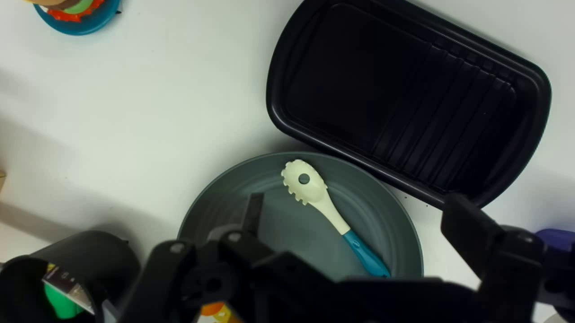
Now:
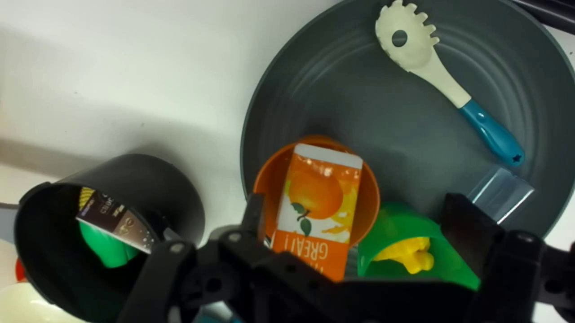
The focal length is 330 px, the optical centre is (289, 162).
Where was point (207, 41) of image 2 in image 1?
[168, 158]
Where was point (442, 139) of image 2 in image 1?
[332, 254]
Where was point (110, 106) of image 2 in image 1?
[89, 191]
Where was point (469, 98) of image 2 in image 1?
[348, 228]
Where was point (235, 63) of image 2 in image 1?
[187, 175]
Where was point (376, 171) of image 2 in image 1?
hidden
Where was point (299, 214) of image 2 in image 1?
hidden
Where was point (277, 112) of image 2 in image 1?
[210, 217]
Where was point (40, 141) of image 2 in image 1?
[31, 208]
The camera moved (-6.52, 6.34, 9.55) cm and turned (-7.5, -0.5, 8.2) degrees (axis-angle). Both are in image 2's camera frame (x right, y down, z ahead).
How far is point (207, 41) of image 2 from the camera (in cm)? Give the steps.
In image 1: (168, 158)
Lens distortion: small
Without the rotation = (168, 158) rotated by (7.5, 0.5, -8.2) degrees = (168, 132)
Parallax in y = 132 - 41 = 91 px
Pixels from centre = 132 - 162 = -30 px
Depth = (focal length * move down - pixels from centre * move ahead) / parallax = (330 * 6.34 - (-30) * 9.55) / 91 = (2092.2 - (-286.5)) / 91 = 2378.7 / 91 = 26.1 cm
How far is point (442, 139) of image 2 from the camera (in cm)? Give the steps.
In image 1: (332, 254)
Lens distortion: small
Without the rotation = (332, 254) rotated by (7.5, 0.5, -8.2) degrees = (343, 202)
Parallax in x = 343 - 442 = -99 px
Pixels from centre = 343 - 289 = 54 px
Depth = (focal length * move right - pixels from centre * move ahead) / parallax = (330 * (-6.52) - 54 * 9.55) / (-99) = (-2151.6 - 515.7) / (-99) = -2667.3 / (-99) = 26.9 cm
